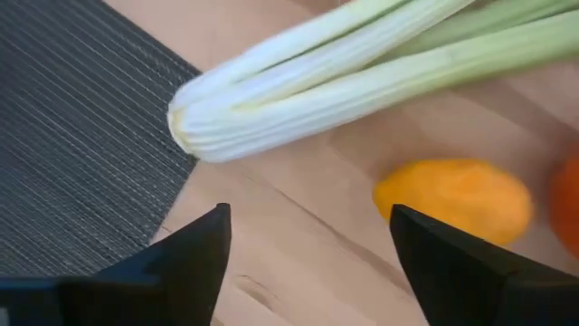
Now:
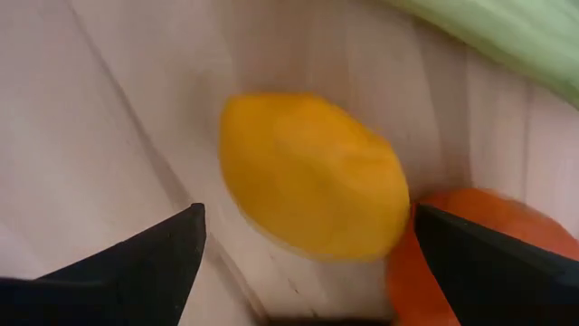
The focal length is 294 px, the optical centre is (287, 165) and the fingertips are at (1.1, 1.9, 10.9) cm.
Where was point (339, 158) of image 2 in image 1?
[446, 187]
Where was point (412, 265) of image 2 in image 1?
out of view
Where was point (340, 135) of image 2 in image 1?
[440, 174]
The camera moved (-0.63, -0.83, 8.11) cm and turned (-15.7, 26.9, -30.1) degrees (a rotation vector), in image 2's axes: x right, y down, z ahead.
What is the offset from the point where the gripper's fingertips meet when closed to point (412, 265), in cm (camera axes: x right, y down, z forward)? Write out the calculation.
Match in image 1: out of view, so can't triangulate
Depth: about 13.2 cm
Right of the camera = (x - centre x) * depth / focal length = (412 - 287) * 13.2 / 294 = 5.6 cm
Down from the camera = (y - centre y) * depth / focal length = (265 - 165) * 13.2 / 294 = 4.5 cm
From the fingertips = (right, down, depth) - fingertips = (5.6, 4.5, 13.2) - (1.1, 1.9, 10.9) = (4.5, 2.6, 2.3) cm
Would closing now pinch that exact spot? no
